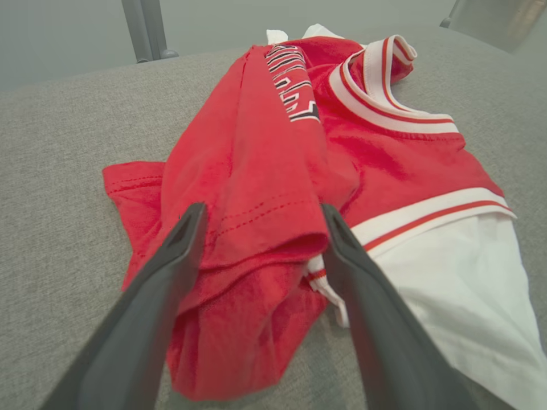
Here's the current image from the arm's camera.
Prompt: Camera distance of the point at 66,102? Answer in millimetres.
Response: 225 millimeters.

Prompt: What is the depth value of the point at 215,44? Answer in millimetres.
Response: 623 millimeters.

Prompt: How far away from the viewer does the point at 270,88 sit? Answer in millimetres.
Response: 162 millimeters.

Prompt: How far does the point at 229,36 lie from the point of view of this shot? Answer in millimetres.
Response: 628 millimeters.

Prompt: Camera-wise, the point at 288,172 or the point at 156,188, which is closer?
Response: The point at 288,172.

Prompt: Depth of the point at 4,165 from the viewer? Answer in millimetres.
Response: 170 millimeters.

